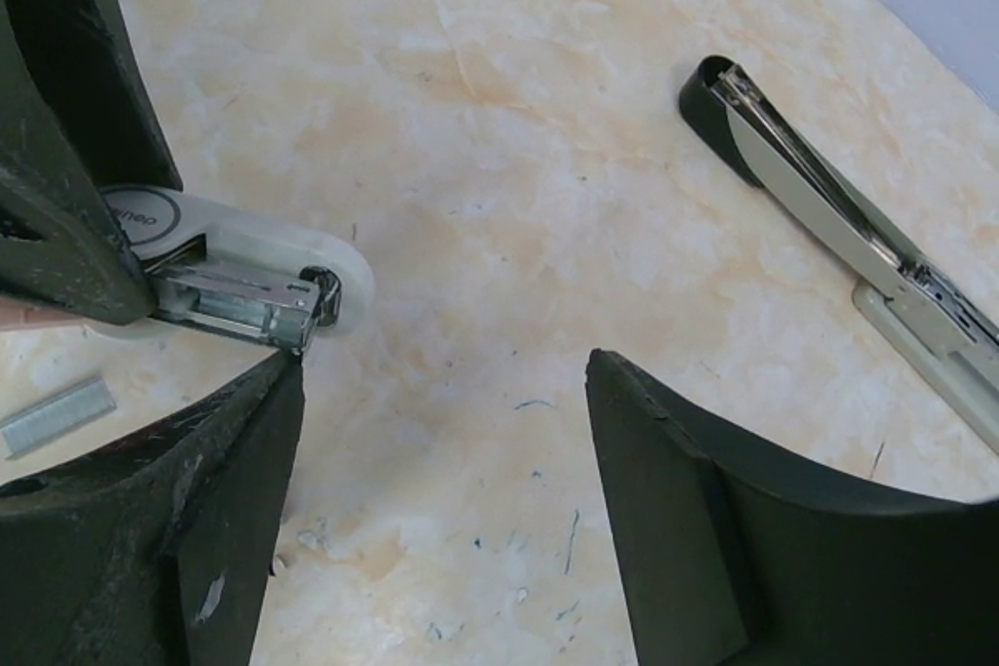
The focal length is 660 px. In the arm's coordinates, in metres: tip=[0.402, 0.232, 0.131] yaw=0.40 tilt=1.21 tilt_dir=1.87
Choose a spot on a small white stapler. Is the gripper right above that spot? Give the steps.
Small white stapler: at (904, 295)
Where the gripper would land: (376, 413)
Offset right in the picture ≈ 0.248 m
Offset up in the picture ≈ 0.060 m
Picture right, in the arm's axes = (cos(yaw), sin(yaw)) = (cos(0.40), sin(0.40)) = (0.921, 0.389)
Picture up, in the arm's axes = (-sin(yaw), cos(yaw)) = (-0.389, 0.921)
Move = offset right × picture right + offset up × picture up = 0.248 × (0.921, 0.389) + 0.060 × (-0.389, 0.921) = (0.205, 0.152) m
New position = tip + move = (0.402, 0.232) + (0.205, 0.152) = (0.607, 0.384) m
Distance to move = √(0.205² + 0.152²) = 0.255 m
Lined up (within 0.02 m)? 0.255 ≥ 0.02, so no
